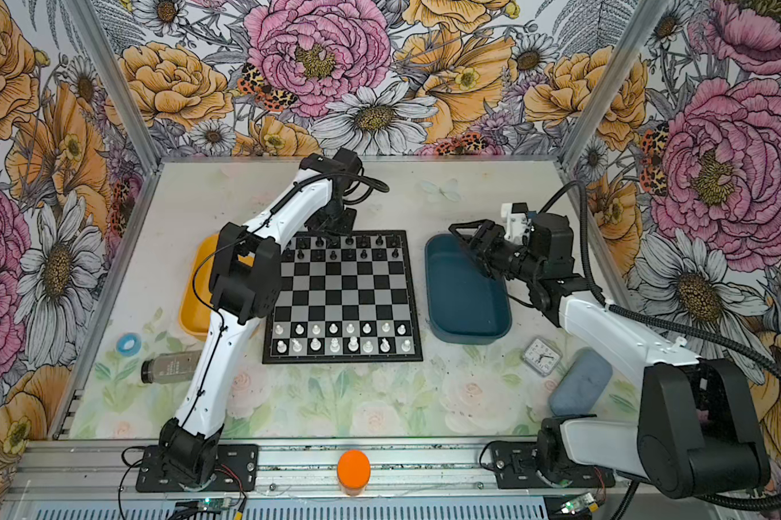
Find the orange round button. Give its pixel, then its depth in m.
(353, 468), 0.670 m
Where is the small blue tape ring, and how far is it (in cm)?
(129, 344), 89.0 cm
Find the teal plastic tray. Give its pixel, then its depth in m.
(468, 304), 0.930 m
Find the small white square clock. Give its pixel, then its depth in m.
(540, 355), 0.863 m
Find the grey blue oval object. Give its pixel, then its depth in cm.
(580, 387), 81.2 cm
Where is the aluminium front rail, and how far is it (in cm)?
(73, 469), 76.9 cm
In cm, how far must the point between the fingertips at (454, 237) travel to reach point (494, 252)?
10.5
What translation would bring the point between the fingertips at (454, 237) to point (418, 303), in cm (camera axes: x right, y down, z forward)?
-6.0, 15.1, 7.9
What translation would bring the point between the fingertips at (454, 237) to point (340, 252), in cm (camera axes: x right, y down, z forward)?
-22.9, 4.6, 14.6
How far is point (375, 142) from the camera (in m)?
1.240
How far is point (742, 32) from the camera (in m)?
0.735
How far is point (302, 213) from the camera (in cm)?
69.8
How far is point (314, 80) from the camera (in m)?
1.077
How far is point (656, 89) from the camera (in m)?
0.938
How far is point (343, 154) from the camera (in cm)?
87.3
